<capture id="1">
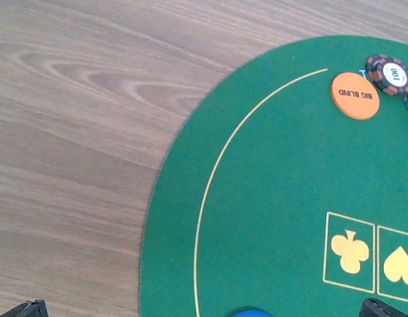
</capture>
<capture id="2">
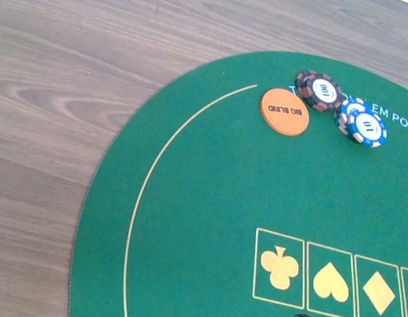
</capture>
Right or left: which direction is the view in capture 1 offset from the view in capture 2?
left
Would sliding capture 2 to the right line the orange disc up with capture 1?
yes
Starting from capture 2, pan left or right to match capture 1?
left
